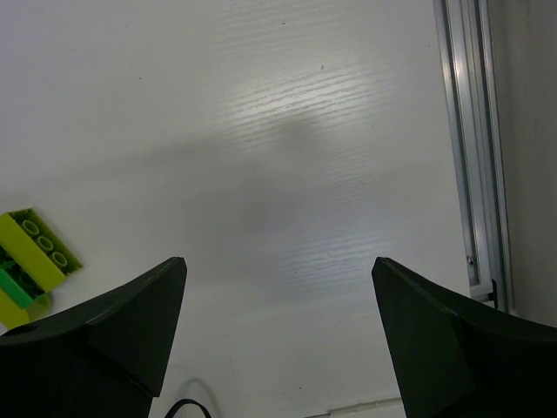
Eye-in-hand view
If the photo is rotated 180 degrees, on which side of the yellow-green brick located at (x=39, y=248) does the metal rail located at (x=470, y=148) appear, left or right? Left.
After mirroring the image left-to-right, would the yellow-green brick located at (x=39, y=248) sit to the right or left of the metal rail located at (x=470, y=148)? Right.
